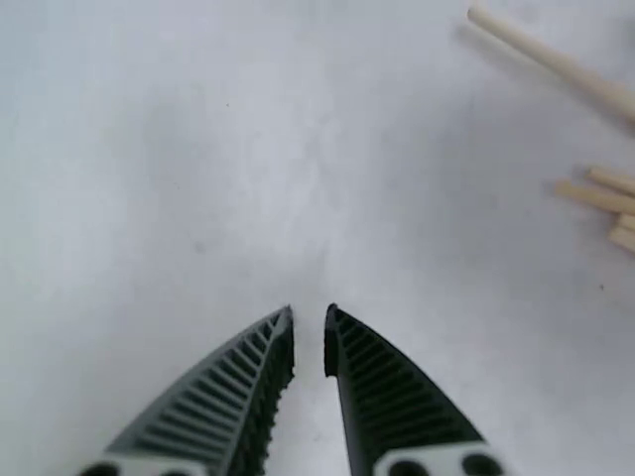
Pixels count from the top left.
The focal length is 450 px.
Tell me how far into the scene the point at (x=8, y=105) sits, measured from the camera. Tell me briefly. Estimated at 219 mm.
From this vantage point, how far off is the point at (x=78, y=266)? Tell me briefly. Depth: 190 mm.
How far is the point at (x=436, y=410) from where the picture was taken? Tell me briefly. Its depth is about 89 mm.
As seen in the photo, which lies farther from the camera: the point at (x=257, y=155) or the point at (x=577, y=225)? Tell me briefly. The point at (x=257, y=155) is the more distant one.
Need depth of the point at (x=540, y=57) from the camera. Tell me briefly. Around 163 mm.
